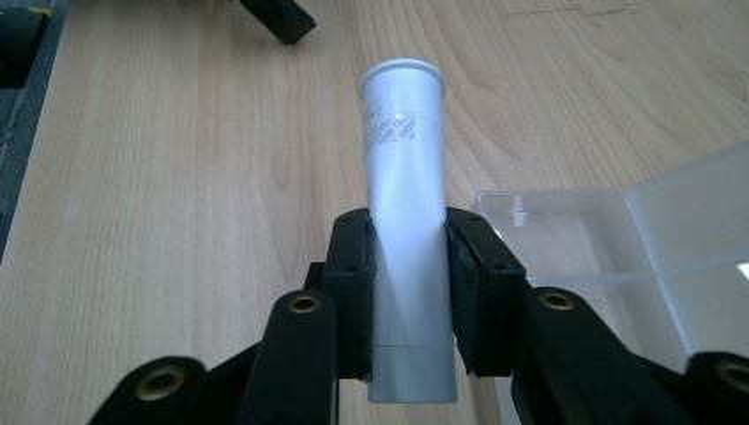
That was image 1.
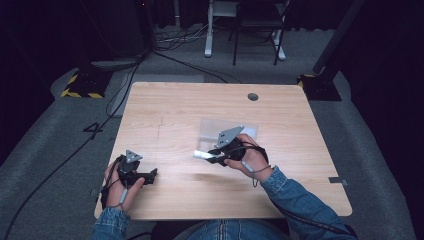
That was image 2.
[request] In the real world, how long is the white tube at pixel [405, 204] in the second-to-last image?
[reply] Approx. 7.9 cm
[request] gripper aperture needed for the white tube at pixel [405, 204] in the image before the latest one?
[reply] Approx. 1.6 cm
